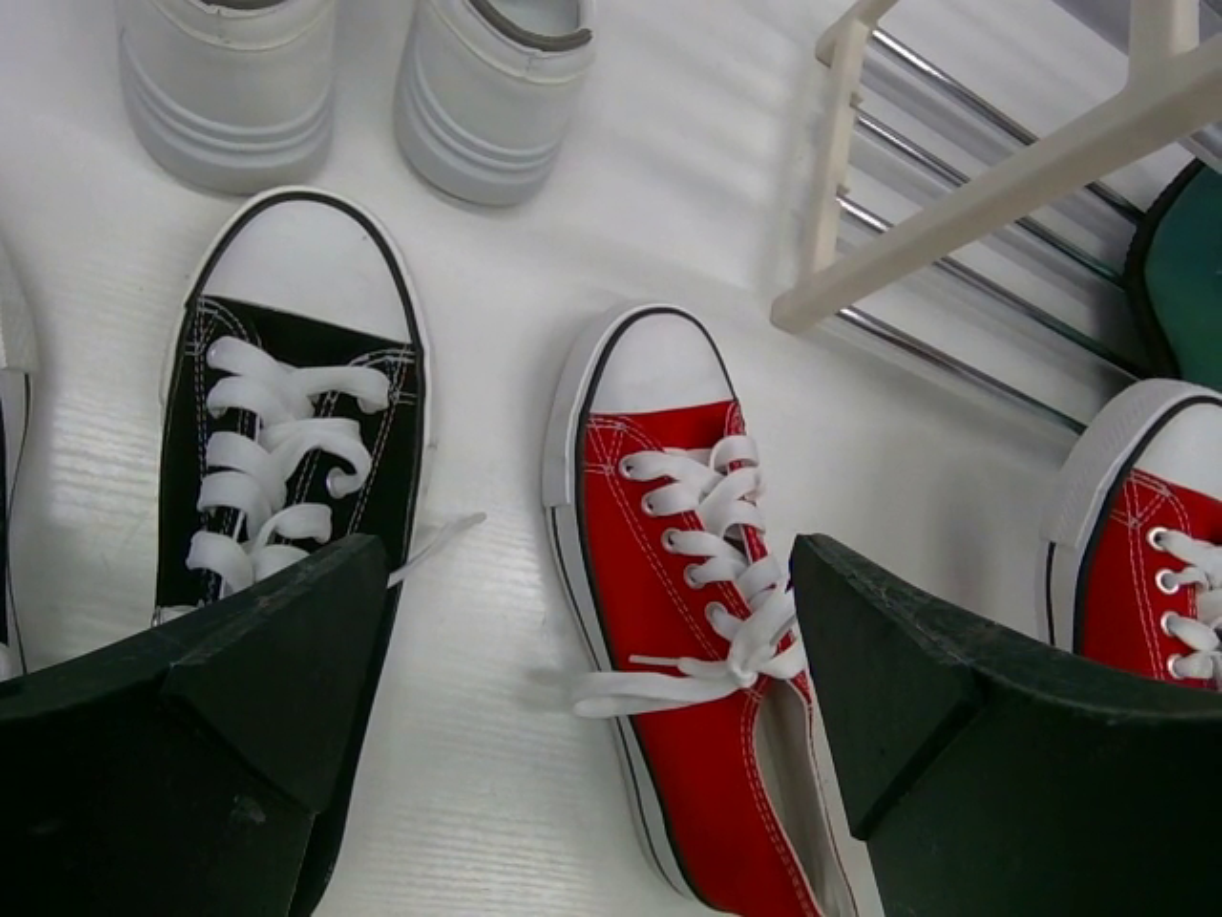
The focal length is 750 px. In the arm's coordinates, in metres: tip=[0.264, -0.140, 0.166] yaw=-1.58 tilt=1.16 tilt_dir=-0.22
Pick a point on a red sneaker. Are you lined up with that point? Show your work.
Red sneaker: pixel (680, 597)
Where the gripper would land if lowered vertically: (428, 593)
Error right in the image ≈ 0.085 m
Error up in the image ≈ -0.002 m
Image right, in the arm's axes = (cos(yaw), sin(yaw)) = (cos(-1.58), sin(-1.58)) = (-0.009, -1.000)
Image up, in the arm's axes = (-sin(yaw), cos(yaw)) = (1.000, -0.009)
Move = error right × image right + error up × image up = 0.085 × (-0.009, -1.000) + (-0.002) × (1.000, -0.009) = (-0.003, -0.085) m
Target = tip + move = (0.264, -0.140) + (-0.003, -0.085) = (0.261, -0.225) m
Length of the move = √((-0.003)² + (-0.085)²) = 0.085 m
Lined up (within 0.02 m)? 0.085 ≥ 0.02, so no
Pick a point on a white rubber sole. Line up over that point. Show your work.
White rubber sole: pixel (1100, 457)
Where the gripper would land if lowered vertically: (428, 593)
Error right in the image ≈ 0.248 m
Error up in the image ≈ 0.052 m
Image right, in the arm's axes = (cos(yaw), sin(yaw)) = (cos(-1.58), sin(-1.58)) = (-0.009, -1.000)
Image up, in the arm's axes = (-sin(yaw), cos(yaw)) = (1.000, -0.009)
Move = error right × image right + error up × image up = 0.248 × (-0.009, -1.000) + 0.052 × (1.000, -0.009) = (0.050, -0.248) m
Target = tip + move = (0.264, -0.140) + (0.050, -0.248) = (0.314, -0.388) m
Length of the move = √(0.050² + (-0.248)²) = 0.253 m
Lined up before moving (within 0.02 m)? 0.253 ≥ 0.02, so no
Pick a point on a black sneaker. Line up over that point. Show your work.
Black sneaker: pixel (20, 354)
Where the gripper would land if lowered vertically: (428, 593)
Error right in the image ≈ -0.134 m
Error up in the image ≈ 0.070 m
Image right, in the arm's axes = (cos(yaw), sin(yaw)) = (cos(-1.58), sin(-1.58)) = (-0.009, -1.000)
Image up, in the arm's axes = (-sin(yaw), cos(yaw)) = (1.000, -0.009)
Move = error right × image right + error up × image up = -0.134 × (-0.009, -1.000) + 0.070 × (1.000, -0.009) = (0.071, 0.133) m
Target = tip + move = (0.264, -0.140) + (0.071, 0.133) = (0.335, -0.007) m
Length of the move = √(0.071² + 0.133²) = 0.151 m
Lined up before moving (within 0.02 m)? 0.151 ≥ 0.02, so no
